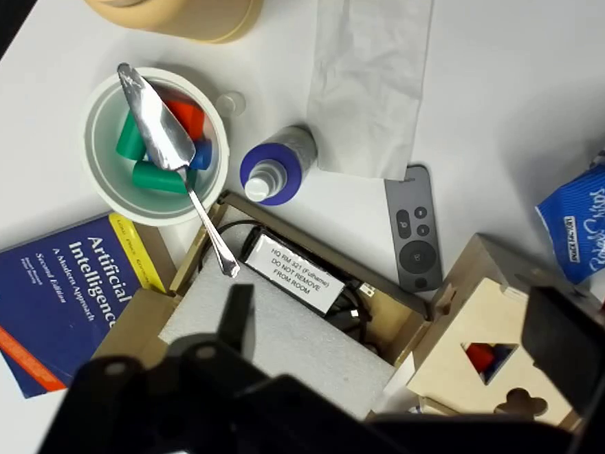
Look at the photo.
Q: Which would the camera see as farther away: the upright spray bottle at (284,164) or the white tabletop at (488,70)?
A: white tabletop
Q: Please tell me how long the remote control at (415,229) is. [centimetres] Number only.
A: 13.5
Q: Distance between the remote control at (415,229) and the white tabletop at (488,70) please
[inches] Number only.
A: 6.6
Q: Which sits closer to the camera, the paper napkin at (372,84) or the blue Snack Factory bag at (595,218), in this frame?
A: blue Snack Factory bag
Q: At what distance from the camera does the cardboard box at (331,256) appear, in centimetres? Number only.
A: 54.2
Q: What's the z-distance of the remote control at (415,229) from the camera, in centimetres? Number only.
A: 53.5
